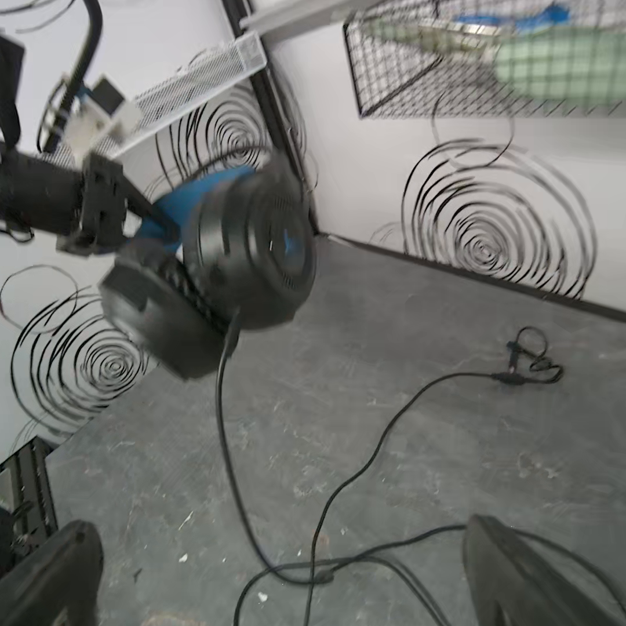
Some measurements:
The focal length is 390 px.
If someone crossed the earcup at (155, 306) over to the gripper's opposite side, would it move left or right as seen by the camera? right
If someone accidentally deleted half the image and the earcup survived, which half went, left or right? right
